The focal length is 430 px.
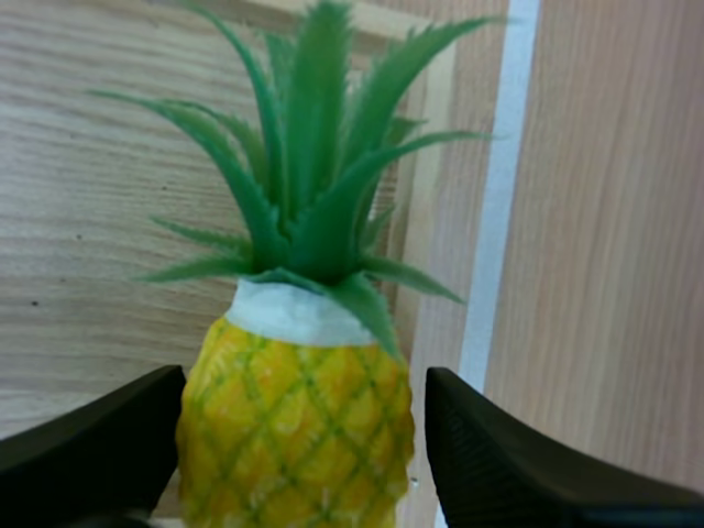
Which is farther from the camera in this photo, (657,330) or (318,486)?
(657,330)

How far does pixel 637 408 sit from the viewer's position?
0.185 metres

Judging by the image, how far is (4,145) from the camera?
11.5 cm

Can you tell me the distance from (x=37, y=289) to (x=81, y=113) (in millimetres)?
51

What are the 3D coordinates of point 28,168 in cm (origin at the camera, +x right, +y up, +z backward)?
(-9.0, 2.8, -11.7)

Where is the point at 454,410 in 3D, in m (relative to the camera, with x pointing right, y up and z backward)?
(0.021, -0.030, -0.091)

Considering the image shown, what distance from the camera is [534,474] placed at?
60 millimetres

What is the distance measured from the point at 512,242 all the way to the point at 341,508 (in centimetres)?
11.6

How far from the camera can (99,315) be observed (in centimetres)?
12.4

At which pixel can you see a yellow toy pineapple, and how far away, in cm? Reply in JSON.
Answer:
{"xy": [297, 429], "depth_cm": 8.1}

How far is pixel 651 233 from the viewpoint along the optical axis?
17.8cm

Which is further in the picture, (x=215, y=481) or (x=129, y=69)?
(x=129, y=69)

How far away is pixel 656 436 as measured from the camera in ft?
0.621

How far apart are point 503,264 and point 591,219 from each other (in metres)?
0.043

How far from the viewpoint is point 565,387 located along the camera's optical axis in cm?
17.6

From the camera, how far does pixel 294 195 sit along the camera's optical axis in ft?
0.274

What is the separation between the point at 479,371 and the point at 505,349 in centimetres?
1.4

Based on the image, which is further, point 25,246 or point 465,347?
point 465,347
